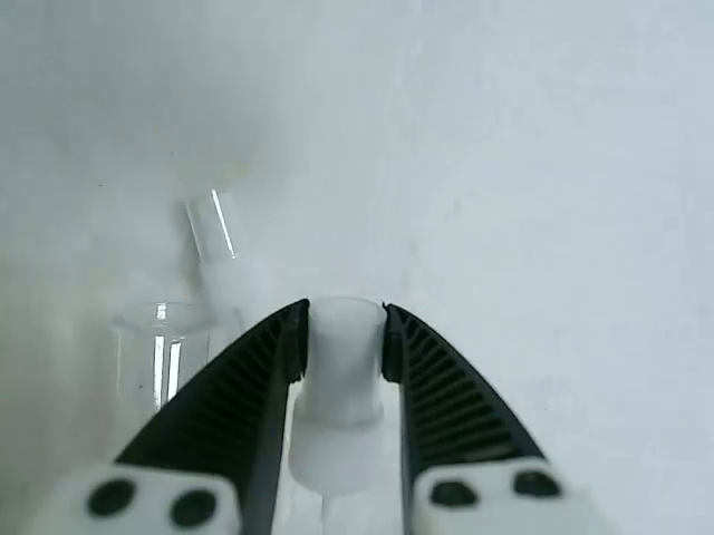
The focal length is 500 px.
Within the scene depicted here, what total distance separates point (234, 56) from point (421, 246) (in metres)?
0.09

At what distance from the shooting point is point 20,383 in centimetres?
18.7

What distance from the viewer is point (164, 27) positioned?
0.543ft

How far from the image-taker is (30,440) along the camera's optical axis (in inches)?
7.54

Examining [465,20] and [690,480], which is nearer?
[465,20]

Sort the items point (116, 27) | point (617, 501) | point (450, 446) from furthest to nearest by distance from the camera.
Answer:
point (617, 501)
point (116, 27)
point (450, 446)

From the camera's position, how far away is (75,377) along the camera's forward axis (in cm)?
18.7

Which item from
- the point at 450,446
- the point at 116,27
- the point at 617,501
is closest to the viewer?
the point at 450,446

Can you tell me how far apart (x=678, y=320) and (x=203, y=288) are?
0.18 m

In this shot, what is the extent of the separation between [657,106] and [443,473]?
0.17 metres

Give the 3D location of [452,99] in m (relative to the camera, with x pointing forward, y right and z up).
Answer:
(0.177, 0.030, 0.059)

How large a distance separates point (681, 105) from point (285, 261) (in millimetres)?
155

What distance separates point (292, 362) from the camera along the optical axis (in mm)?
122

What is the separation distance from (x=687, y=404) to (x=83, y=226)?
245mm

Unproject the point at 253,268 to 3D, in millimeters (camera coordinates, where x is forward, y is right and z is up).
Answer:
(184, -42, 0)

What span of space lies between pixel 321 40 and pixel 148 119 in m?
0.06

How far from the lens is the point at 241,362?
0.11 m

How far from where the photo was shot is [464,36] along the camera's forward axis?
0.566 ft

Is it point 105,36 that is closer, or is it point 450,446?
point 450,446

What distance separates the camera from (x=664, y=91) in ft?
0.60

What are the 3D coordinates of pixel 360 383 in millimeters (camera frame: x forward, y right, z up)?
(138, -2, -32)

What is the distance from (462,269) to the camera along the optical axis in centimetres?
19.0
